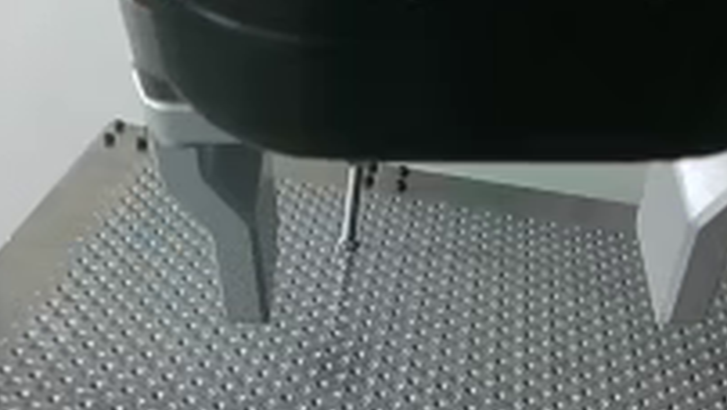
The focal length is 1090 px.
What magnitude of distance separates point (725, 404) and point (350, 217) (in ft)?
1.036

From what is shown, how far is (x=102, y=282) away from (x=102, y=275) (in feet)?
0.035

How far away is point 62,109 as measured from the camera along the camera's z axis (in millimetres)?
1559

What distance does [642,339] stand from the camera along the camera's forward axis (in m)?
0.818

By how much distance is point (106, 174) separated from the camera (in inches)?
37.31

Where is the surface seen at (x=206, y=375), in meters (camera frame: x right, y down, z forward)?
(-0.104, 0.113, 0.723)

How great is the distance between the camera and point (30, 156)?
1607 mm

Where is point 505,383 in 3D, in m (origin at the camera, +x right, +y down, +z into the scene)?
(0.098, 0.123, 0.751)

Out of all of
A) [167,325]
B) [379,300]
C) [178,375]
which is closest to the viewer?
[178,375]

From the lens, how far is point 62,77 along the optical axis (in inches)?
60.37

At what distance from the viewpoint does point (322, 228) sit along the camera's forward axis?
90.8cm

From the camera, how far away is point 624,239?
95.2cm

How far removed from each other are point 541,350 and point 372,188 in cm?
25.5

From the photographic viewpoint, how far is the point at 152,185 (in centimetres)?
94.1

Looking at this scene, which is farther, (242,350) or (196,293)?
(196,293)

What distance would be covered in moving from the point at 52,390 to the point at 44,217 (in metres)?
0.218

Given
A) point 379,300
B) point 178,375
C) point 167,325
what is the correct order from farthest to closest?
point 379,300
point 167,325
point 178,375

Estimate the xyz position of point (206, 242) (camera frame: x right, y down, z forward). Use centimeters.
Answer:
(-12.4, 3.0, 86.9)

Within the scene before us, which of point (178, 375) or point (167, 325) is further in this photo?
point (167, 325)

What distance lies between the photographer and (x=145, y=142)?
1000 mm

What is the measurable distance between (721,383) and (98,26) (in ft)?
3.302

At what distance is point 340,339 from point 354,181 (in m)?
0.144
